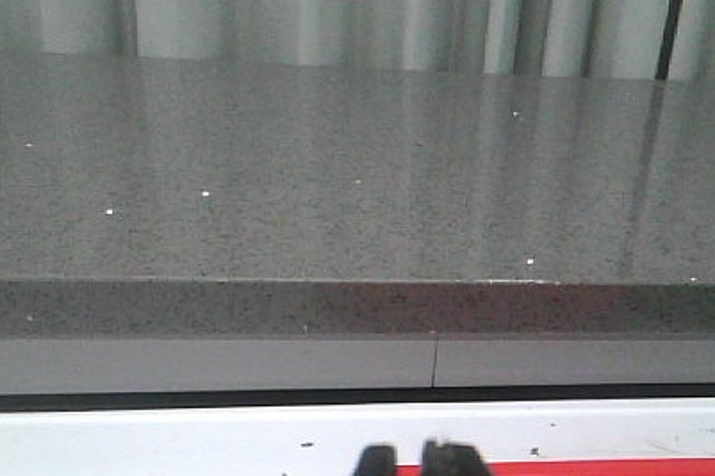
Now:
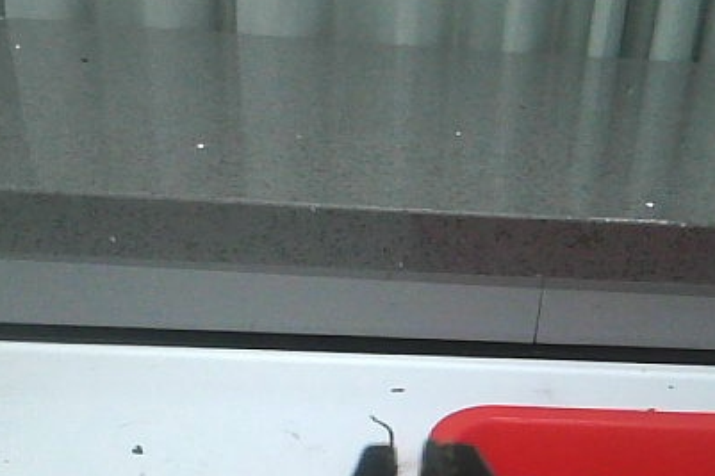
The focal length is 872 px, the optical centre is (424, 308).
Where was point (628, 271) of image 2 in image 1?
[512, 324]
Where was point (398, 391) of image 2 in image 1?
[307, 445]
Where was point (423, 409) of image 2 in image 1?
[332, 463]
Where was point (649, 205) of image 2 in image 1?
[530, 262]
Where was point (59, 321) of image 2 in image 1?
out of view
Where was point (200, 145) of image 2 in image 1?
[109, 210]
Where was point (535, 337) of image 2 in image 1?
[433, 381]
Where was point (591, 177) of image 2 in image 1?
[479, 230]
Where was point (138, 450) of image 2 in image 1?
out of view
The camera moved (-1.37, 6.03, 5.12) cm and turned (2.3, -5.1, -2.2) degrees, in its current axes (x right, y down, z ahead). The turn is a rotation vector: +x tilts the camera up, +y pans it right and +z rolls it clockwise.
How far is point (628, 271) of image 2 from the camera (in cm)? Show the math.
Same point in image 1: (512, 324)
Lens distortion: small
With the camera's turn undone = (512, 324) rotated by (-2.3, 5.1, 2.2) degrees = (590, 364)
Parallax in y = 364 - 271 = 93 px
Pixels from centre = 364 - 308 = 56 px
Depth = (focal length × move down - pixels from centre × move ahead) / parallax = (872 × 6.03 - 56 × 5.12) / 93 = (5258.16 - 286.72) / 93 = 4971.44 / 93 = 53.5 cm
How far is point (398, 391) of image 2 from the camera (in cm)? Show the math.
Same point in image 1: (307, 445)
Lens distortion: small
With the camera's turn undone = (307, 445) rotated by (-2.3, 5.1, 2.2) degrees = (379, 477)
Parallax in y = 477 - 391 = 86 px
Pixels from centre = 477 - 308 = 169 px
Depth = (focal length × move down - pixels from centre × move ahead) / parallax = (872 × 6.03 - 169 × 5.12) / 86 = (5258.16 - 865.28) / 86 = 4392.88 / 86 = 51.1 cm
